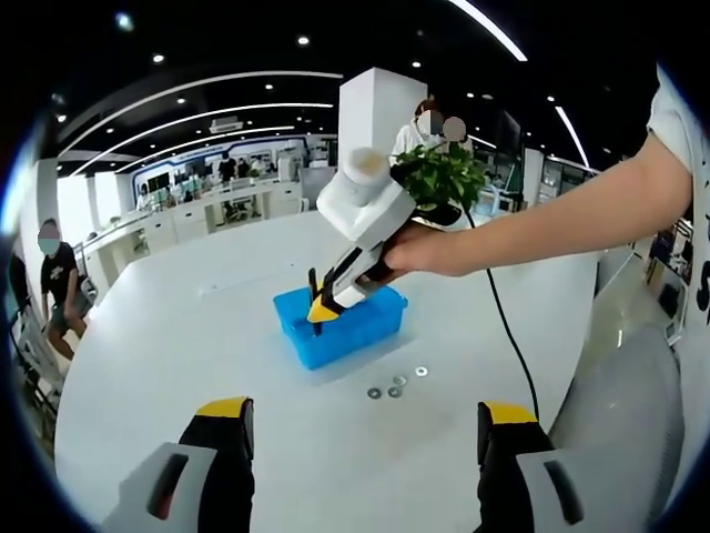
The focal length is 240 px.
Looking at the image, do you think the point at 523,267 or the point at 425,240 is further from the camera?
the point at 523,267

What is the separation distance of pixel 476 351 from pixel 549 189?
20.526 ft

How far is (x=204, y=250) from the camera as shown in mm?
674

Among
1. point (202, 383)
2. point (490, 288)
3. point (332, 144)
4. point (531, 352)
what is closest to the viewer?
point (202, 383)

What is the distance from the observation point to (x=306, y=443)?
0.654 ft

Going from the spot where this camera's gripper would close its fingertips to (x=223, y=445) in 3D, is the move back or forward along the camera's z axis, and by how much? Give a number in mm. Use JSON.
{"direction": "back", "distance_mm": 59}

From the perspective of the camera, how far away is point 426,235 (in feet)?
0.718

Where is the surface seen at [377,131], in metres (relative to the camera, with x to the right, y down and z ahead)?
(0.133, -1.970, 2.491)

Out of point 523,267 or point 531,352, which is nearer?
point 531,352

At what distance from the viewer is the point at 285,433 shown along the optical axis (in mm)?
207

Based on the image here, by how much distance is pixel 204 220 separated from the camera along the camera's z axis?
188.0 cm

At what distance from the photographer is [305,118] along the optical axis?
4.075m

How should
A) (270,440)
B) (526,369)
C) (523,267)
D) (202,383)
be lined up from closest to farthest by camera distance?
(270,440)
(202,383)
(526,369)
(523,267)

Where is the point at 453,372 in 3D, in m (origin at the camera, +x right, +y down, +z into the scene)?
(0.114, 0.113, 0.284)

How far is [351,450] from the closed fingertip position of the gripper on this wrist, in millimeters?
134

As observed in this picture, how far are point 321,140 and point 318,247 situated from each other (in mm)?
5137

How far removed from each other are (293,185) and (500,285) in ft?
7.979

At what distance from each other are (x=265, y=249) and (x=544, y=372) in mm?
737

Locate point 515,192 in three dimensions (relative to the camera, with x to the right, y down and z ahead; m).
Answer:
(1.225, -0.786, 1.547)

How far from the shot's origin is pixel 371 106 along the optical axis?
230.2cm

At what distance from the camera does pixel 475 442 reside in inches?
7.63

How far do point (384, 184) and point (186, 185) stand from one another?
5244mm

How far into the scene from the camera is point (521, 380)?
25.9cm

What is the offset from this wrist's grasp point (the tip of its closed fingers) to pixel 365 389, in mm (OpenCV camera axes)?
(-5, 64, 150)

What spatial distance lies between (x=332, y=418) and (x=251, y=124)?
5.472 metres

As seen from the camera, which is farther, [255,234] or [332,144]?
[332,144]

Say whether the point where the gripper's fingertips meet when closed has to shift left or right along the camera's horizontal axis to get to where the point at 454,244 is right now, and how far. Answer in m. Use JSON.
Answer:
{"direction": "right", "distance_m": 0.079}
